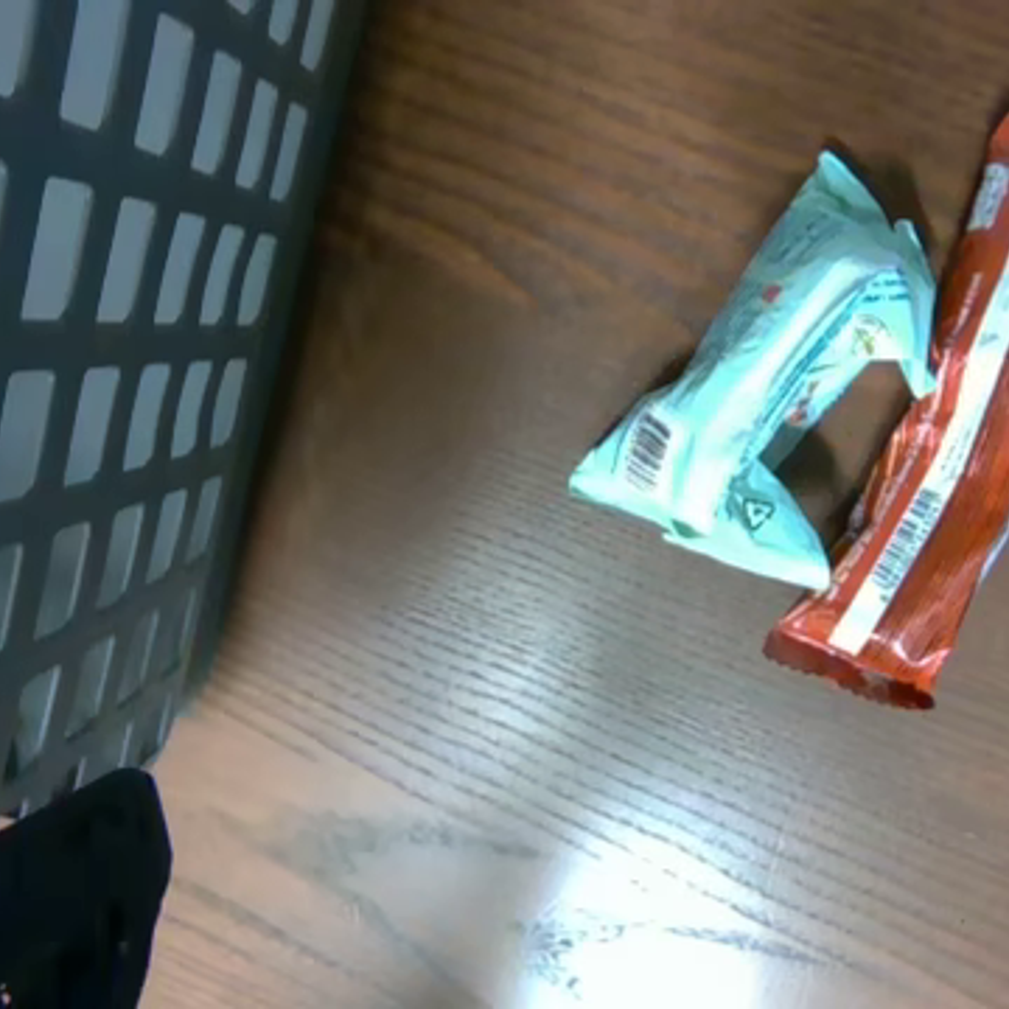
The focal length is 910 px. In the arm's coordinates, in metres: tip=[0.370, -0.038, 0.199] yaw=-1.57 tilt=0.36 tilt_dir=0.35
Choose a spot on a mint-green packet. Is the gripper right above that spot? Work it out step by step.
Mint-green packet: at (766, 393)
Where the gripper would land: (666, 547)
Offset right in the image ≈ 0.027 m
Offset up in the image ≈ 0.046 m
Image right, in the arm's axes = (cos(yaw), sin(yaw)) = (cos(-1.57), sin(-1.57)) = (0.001, -1.000)
Image up, in the arm's axes = (-sin(yaw), cos(yaw)) = (1.000, 0.001)
Move = offset right · image right + offset up · image up = 0.027 · (0.001, -1.000) + 0.046 · (1.000, 0.001) = (0.046, -0.027) m
New position = tip + move = (0.370, -0.038) + (0.046, -0.027) = (0.416, -0.065) m
Length of the move = √(0.046² + (-0.027)²) = 0.053 m
Lined up (within 0.02 m)? 0.053 ≥ 0.02, so no
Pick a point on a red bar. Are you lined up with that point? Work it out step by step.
Red bar: at (976, 407)
Where the gripper would land: (666, 547)
Offset right in the image ≈ 0.086 m
Offset up in the image ≈ 0.043 m
Image right, in the arm's axes = (cos(yaw), sin(yaw)) = (cos(-1.57), sin(-1.57)) = (0.001, -1.000)
Image up, in the arm's axes = (-sin(yaw), cos(yaw)) = (1.000, 0.001)
Move = offset right · image right + offset up · image up = 0.086 · (0.001, -1.000) + 0.043 · (1.000, 0.001) = (0.043, -0.086) m
New position = tip + move = (0.370, -0.038) + (0.043, -0.086) = (0.413, -0.124) m
Length of the move = √(0.043² + (-0.086)²) = 0.096 m
Lined up (within 0.02 m)? 0.096 ≥ 0.02, so no
